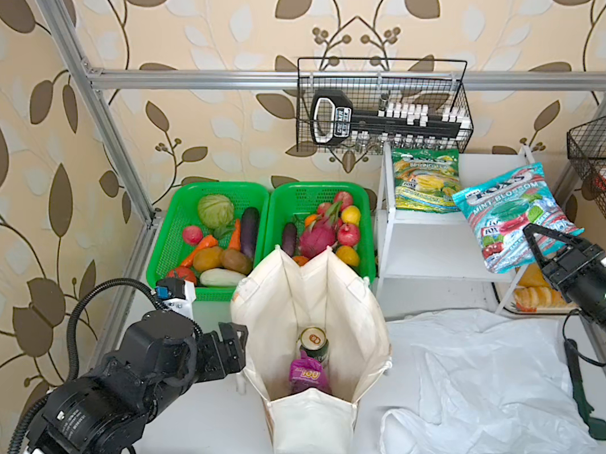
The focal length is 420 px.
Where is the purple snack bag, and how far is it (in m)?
(304, 372), 0.783 m
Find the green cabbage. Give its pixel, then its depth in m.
(216, 210), 1.130 m
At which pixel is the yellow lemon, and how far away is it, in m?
(350, 214), 1.114 m
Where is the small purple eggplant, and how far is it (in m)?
(289, 232), 1.143 m
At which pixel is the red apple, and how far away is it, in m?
(348, 234), 1.084 m
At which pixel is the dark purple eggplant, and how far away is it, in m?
(250, 218), 1.163 m
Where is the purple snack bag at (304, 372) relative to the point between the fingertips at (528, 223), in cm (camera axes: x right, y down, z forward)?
-31.8, 26.3, 20.3
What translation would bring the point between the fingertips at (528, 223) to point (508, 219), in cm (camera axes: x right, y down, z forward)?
-2.1, -0.7, 1.6
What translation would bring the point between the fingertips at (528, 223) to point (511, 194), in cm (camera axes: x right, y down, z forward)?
-0.8, -4.6, 3.4
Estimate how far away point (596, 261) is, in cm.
50.4
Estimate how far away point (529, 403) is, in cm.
84.9
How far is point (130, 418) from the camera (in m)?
0.42
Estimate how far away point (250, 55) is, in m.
0.91
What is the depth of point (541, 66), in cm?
91.9
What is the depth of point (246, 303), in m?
0.76
